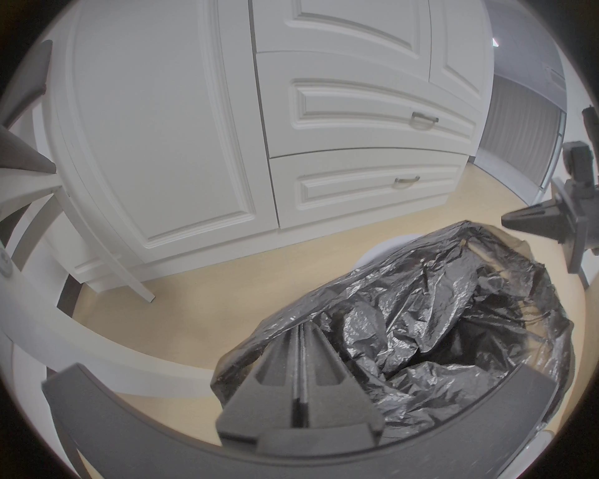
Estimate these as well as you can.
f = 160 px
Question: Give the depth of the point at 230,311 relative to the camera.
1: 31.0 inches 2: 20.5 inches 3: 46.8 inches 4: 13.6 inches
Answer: 4

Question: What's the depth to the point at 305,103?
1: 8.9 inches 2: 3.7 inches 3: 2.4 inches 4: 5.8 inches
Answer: 1

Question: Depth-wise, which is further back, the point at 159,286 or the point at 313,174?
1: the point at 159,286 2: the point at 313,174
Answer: 1

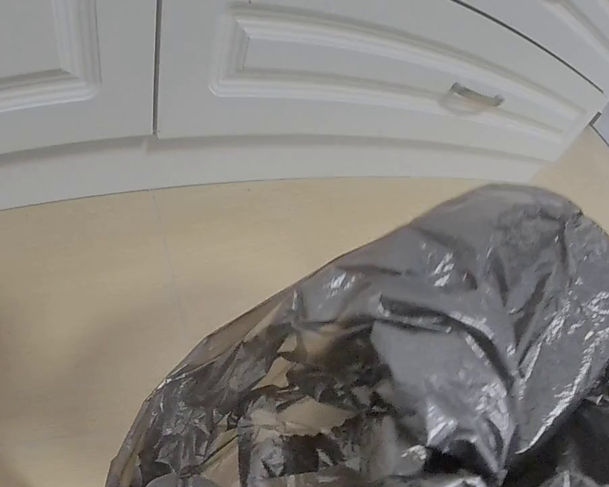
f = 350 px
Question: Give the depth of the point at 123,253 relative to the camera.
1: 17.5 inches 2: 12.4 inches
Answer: 2

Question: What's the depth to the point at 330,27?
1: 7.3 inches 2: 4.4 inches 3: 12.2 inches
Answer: 3

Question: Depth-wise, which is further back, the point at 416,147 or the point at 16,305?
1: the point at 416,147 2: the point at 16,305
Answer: 1

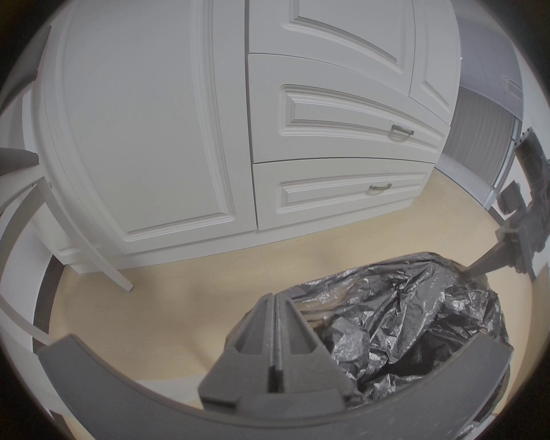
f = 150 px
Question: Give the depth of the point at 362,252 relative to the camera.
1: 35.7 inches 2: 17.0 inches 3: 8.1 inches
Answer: 2

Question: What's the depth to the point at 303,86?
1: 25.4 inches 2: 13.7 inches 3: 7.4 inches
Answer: 3

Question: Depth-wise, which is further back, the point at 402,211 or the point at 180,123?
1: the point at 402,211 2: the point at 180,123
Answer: 1

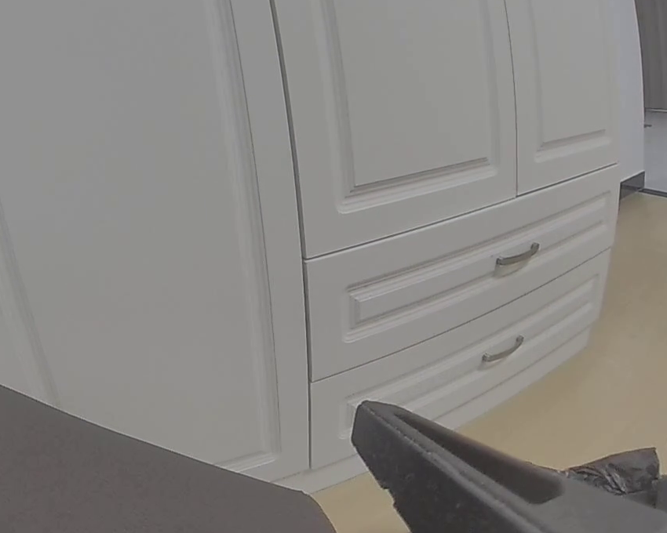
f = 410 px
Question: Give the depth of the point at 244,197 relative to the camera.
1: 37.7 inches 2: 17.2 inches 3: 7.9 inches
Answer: 2

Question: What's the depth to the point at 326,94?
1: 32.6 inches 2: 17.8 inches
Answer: 2

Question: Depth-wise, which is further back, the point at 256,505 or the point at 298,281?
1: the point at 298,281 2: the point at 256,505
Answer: 1

